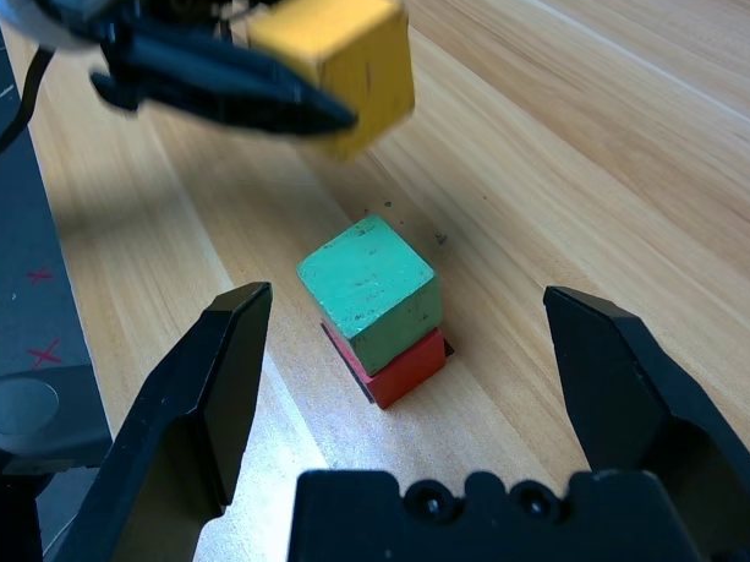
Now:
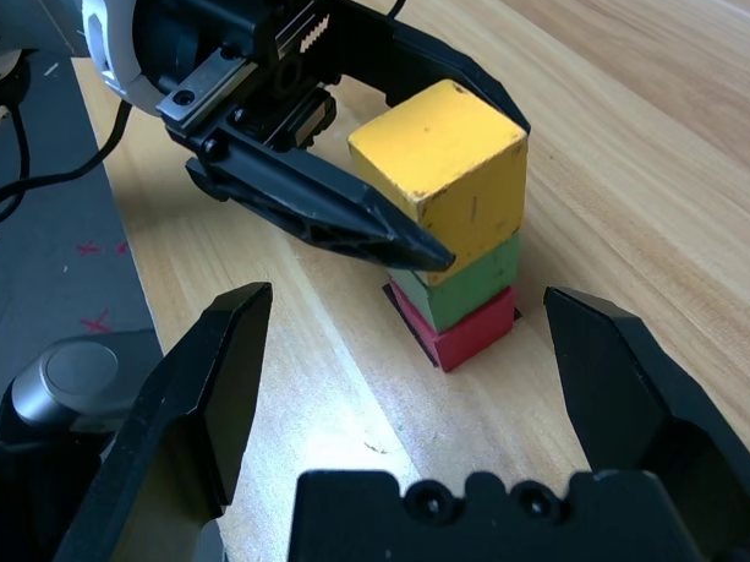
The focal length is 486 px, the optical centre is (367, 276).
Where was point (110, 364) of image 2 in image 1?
[51, 401]
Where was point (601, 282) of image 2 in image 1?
[528, 318]
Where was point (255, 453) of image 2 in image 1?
hidden
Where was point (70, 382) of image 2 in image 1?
[4, 422]
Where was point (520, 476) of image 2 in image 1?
hidden
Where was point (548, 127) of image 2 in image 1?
[482, 169]
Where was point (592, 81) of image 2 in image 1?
[523, 126]
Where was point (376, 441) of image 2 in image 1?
hidden
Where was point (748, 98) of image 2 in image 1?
[658, 147]
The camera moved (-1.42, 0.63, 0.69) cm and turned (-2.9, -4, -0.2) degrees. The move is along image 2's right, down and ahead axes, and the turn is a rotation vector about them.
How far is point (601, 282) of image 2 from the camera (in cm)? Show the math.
Same point in image 1: (528, 318)
Lens distortion: small
Without the rotation = (528, 318) rotated by (2.9, 4, 0.2) degrees = (566, 295)
Parallax in x = 566 - 601 = -35 px
Pixels from centre = 566 - 367 = 199 px
Depth = (focal length * move right - pixels from centre * move ahead) / parallax = (486 * (-1.42) - 199 * 0.69) / (-35) = (-690.12 - 137.31) / (-35) = -827.43 / (-35) = 23.6 cm
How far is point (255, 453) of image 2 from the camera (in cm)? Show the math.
Same point in image 1: hidden, so can't triangulate
Depth by eye ~ 22.7 cm
